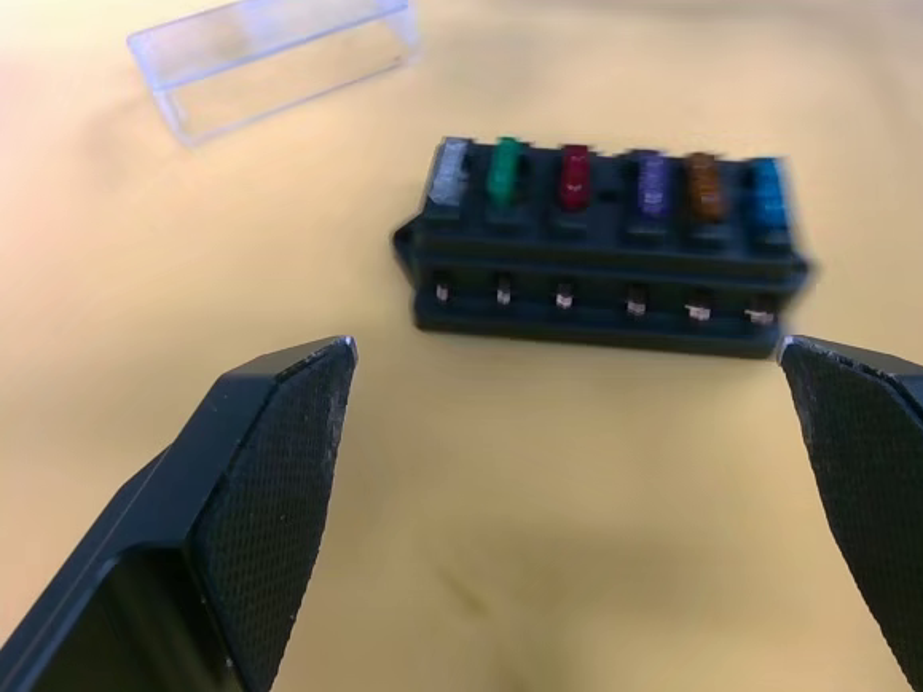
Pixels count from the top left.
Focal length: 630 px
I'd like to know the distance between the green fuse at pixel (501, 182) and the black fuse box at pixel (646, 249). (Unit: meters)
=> In the real scene, the green fuse at pixel (501, 182) and the black fuse box at pixel (646, 249) are separated by 0.038 meters, point to point.
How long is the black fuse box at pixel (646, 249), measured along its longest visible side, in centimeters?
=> At full length, the black fuse box at pixel (646, 249) measures close to 10.8 centimeters.
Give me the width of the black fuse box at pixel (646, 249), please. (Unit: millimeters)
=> The width across the black fuse box at pixel (646, 249) works out to 47 millimeters.
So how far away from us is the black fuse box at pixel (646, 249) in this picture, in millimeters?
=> From where the picture was taken, the black fuse box at pixel (646, 249) is about 146 millimeters away.
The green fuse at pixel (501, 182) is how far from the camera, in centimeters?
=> In camera coordinates, the green fuse at pixel (501, 182) has a depth of 15.2 centimeters.
